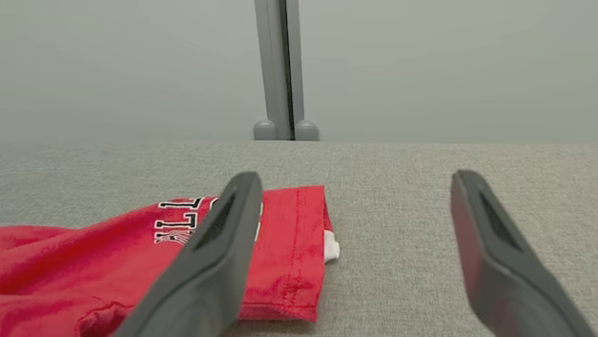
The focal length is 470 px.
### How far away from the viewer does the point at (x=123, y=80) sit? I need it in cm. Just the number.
79.1

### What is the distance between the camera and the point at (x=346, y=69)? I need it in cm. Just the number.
73.1

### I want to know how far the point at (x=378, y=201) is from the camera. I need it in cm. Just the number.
34.5

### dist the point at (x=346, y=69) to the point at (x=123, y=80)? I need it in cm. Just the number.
36.5

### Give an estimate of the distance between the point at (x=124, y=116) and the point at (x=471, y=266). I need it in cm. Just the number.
81.5

